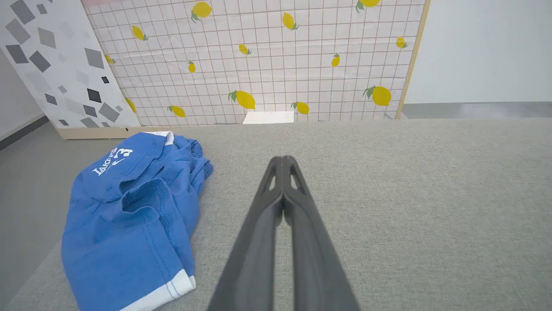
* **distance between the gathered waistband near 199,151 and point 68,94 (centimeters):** 114.6
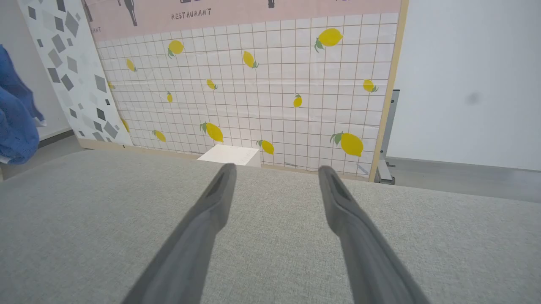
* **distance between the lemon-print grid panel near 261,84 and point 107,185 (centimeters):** 59.7
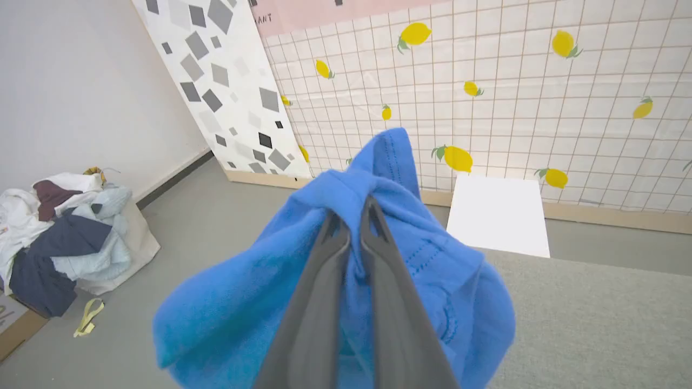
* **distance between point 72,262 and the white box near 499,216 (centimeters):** 128.5
